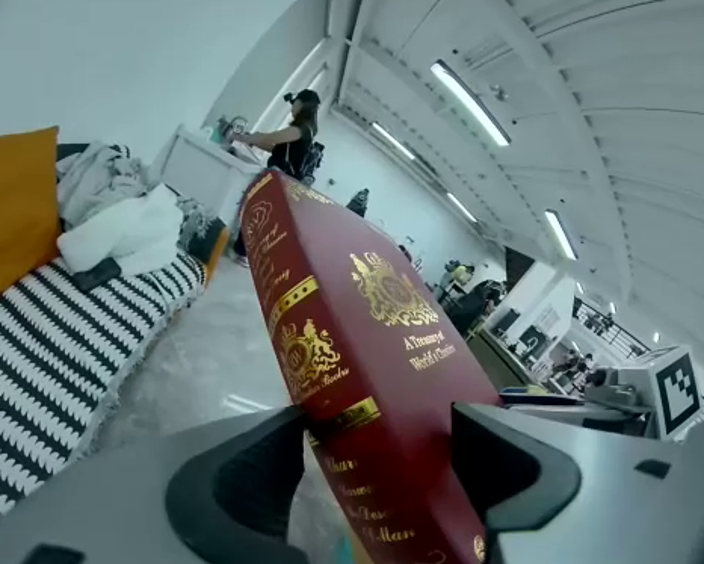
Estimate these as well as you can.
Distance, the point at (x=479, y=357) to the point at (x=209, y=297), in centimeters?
~237.9 cm.

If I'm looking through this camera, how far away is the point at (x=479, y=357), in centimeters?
~201.3 cm.

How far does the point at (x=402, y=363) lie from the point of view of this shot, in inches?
~3.7 in.

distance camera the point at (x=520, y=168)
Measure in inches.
~104.8 in.

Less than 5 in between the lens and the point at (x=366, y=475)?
Yes.

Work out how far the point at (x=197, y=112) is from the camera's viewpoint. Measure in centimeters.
~112.9 cm.

